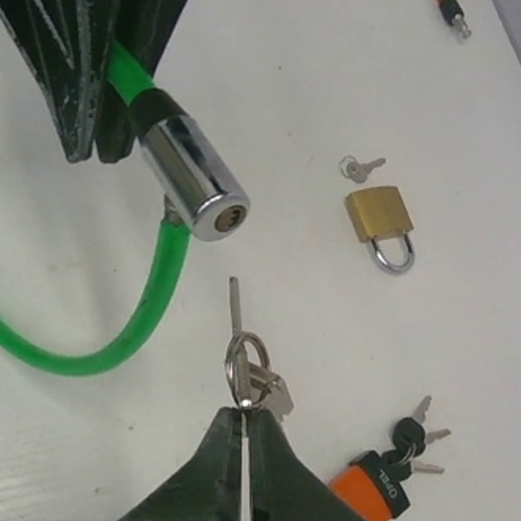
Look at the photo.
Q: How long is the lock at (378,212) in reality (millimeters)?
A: That's around 72 mm.
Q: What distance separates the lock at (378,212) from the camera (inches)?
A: The camera is 19.0 in from the lock at (378,212).
